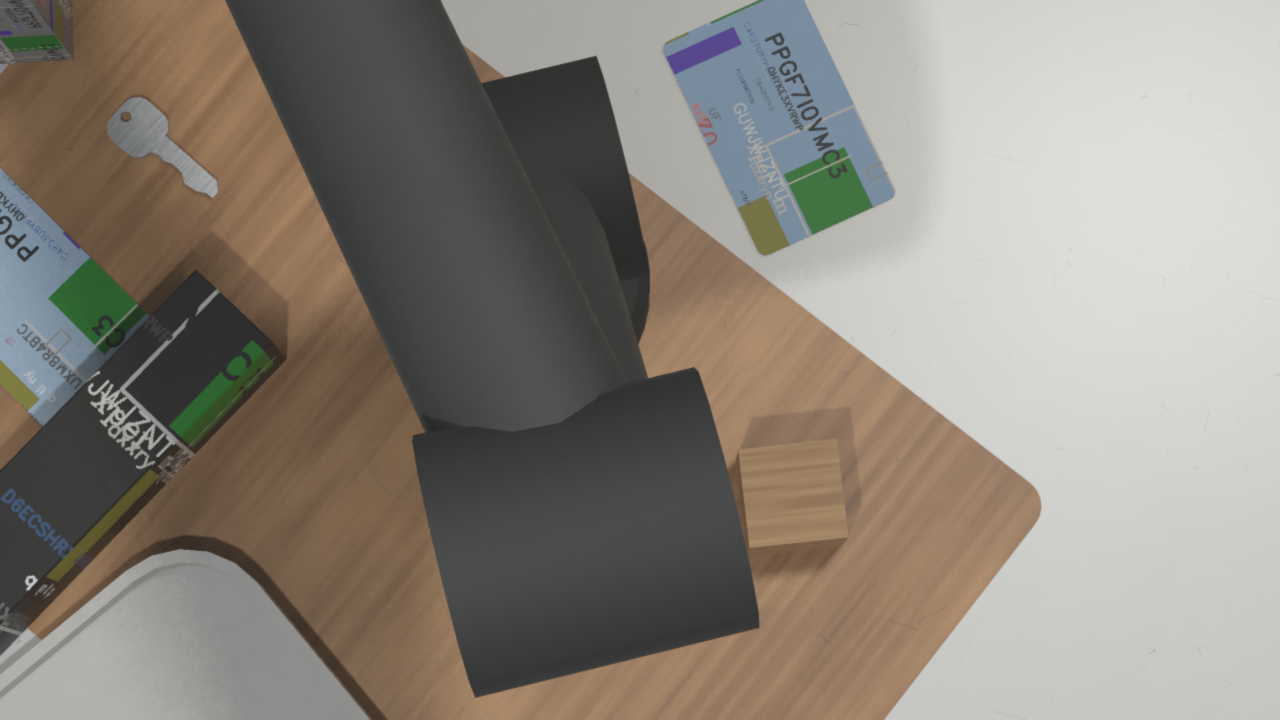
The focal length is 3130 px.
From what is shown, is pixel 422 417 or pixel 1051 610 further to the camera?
pixel 1051 610

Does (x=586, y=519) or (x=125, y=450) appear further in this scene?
(x=125, y=450)

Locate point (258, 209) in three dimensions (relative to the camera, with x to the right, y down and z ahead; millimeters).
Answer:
(-136, -54, 1117)

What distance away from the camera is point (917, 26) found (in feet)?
3.697

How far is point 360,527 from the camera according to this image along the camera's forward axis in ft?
3.607

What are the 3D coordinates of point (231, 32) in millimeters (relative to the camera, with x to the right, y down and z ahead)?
(-147, -118, 1126)

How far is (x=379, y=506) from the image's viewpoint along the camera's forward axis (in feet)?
3.611

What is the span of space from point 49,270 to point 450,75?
336 millimetres

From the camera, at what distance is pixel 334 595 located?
1096 millimetres

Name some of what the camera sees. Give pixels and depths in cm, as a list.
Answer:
- card [778, 122]: 112.1 cm

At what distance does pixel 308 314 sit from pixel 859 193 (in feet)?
0.659

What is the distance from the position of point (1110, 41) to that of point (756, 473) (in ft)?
0.686

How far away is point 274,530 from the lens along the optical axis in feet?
3.607

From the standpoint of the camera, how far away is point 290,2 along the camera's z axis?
82.5cm

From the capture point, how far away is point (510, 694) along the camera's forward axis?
109.1 centimetres

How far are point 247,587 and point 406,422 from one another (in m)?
0.081

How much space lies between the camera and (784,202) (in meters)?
1.116

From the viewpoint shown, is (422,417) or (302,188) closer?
(422,417)
